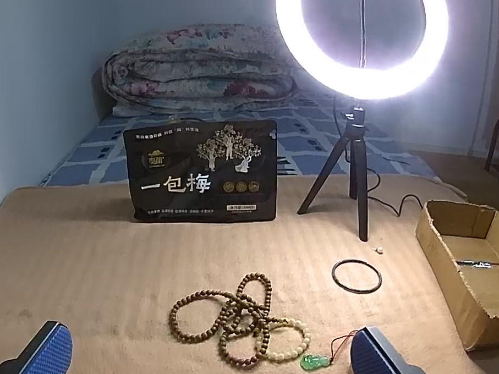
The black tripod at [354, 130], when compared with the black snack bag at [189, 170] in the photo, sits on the right.
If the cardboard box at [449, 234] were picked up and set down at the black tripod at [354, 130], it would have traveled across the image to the left.
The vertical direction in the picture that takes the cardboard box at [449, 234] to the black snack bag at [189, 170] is up.
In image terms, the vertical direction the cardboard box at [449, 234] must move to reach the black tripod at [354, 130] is up.
